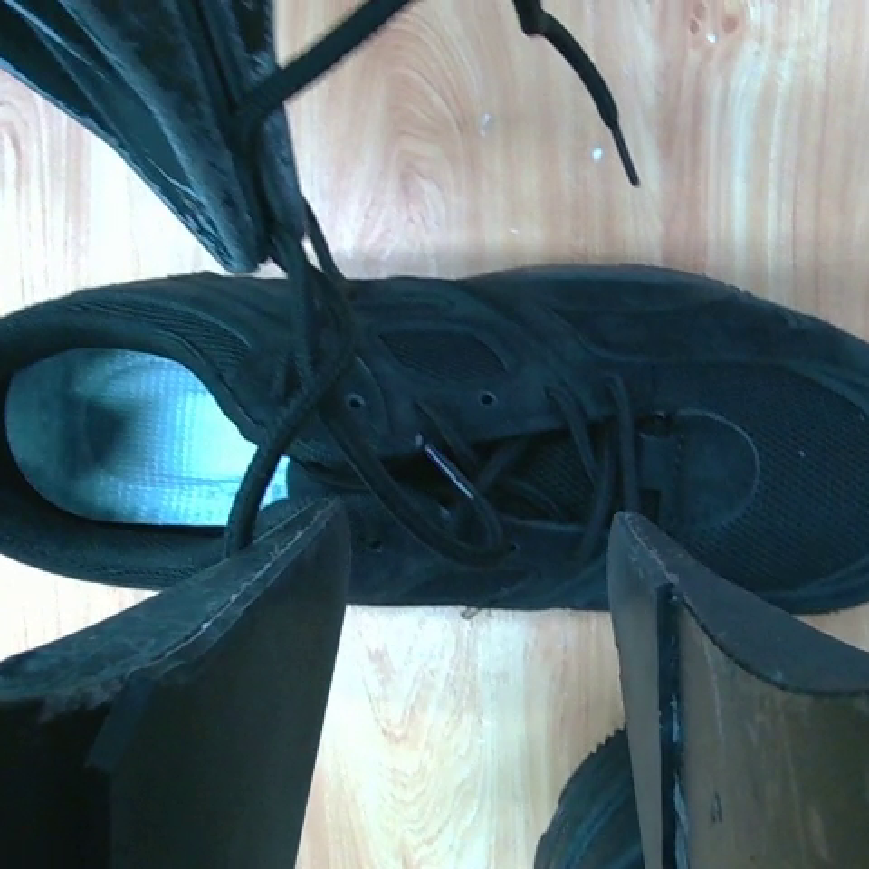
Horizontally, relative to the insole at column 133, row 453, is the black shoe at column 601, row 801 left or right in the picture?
Right
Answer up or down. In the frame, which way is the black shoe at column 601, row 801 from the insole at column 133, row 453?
Down
